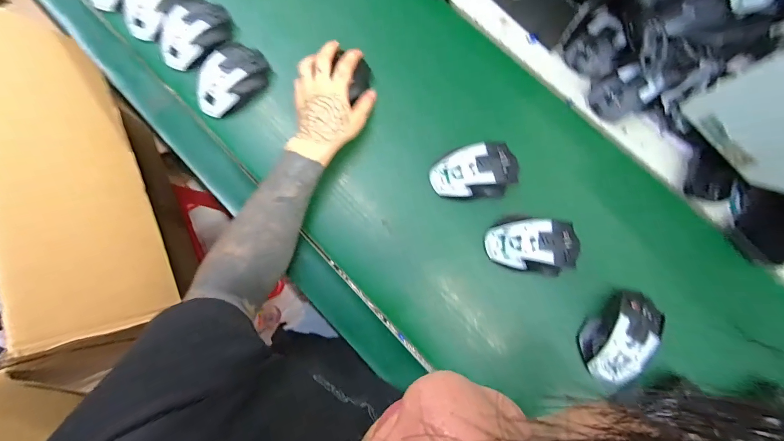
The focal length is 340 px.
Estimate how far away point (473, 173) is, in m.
0.441
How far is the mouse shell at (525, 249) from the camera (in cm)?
43.7
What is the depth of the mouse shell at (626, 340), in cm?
41.7
